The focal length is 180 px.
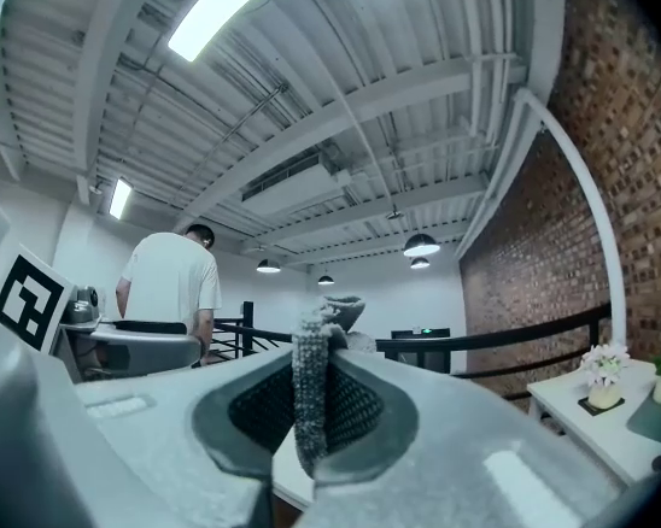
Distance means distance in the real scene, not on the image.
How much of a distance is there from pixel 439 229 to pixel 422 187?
2.016 metres

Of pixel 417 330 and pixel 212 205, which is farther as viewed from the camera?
pixel 417 330

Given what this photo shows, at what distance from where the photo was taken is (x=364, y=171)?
78.64 inches

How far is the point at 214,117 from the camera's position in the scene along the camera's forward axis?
4.327 ft

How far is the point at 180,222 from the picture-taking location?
2853mm

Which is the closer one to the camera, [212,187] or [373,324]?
[212,187]

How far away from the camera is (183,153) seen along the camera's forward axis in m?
1.657

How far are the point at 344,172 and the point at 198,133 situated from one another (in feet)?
5.769

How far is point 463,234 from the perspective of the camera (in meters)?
4.199

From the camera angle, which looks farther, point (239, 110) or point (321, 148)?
point (321, 148)

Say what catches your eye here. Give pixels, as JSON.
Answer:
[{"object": "cloth", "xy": [310, 398]}]

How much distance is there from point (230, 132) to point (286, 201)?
46.20 inches

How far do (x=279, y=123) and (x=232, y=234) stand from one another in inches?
131.32

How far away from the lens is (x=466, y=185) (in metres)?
2.430

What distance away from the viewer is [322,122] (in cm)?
136.5

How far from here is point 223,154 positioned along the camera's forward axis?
183.6 centimetres

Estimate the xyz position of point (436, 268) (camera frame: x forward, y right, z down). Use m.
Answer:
(5.431, 3.327, 0.153)

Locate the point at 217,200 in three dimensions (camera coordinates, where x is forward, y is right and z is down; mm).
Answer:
(2299, -1653, -934)
